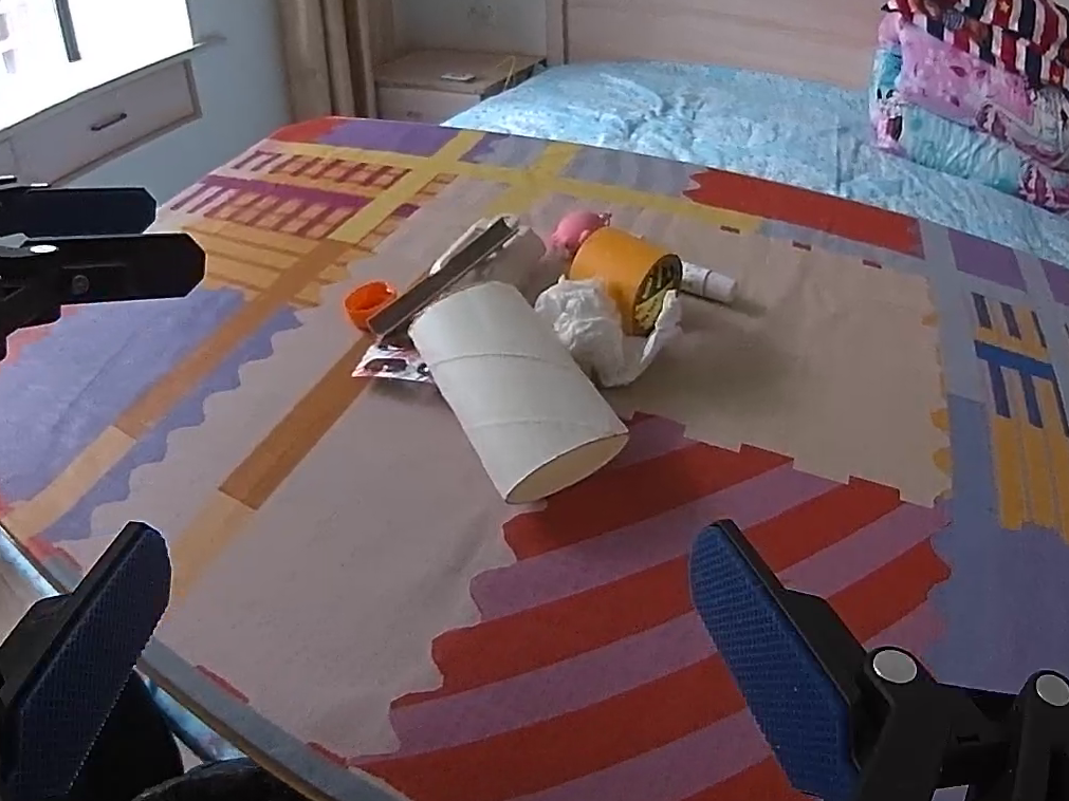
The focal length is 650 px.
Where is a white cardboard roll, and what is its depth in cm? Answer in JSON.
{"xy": [537, 422], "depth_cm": 24.5}
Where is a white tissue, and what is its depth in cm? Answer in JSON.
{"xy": [585, 317], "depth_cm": 29.1}
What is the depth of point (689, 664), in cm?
19.1
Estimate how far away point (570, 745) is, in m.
0.177
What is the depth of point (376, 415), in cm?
30.2
